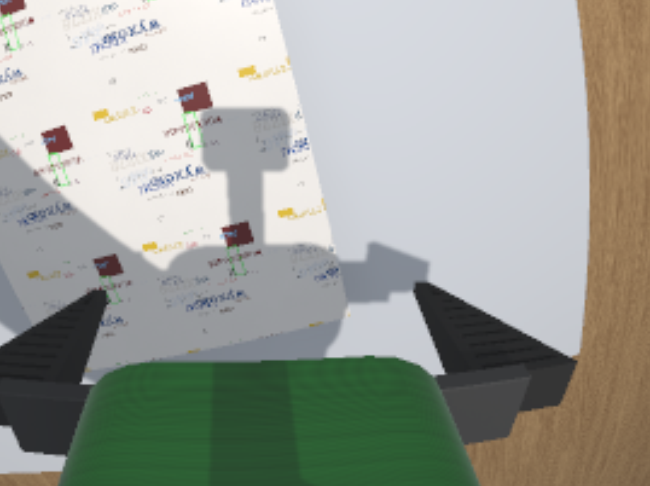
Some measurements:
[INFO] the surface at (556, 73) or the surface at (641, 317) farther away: the surface at (641, 317)
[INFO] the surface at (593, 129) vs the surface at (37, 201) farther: the surface at (593, 129)
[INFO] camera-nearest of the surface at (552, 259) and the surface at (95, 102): the surface at (95, 102)
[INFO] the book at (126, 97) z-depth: 0.203m
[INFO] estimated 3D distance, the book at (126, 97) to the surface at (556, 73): 0.208m
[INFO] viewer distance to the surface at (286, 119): 0.218m
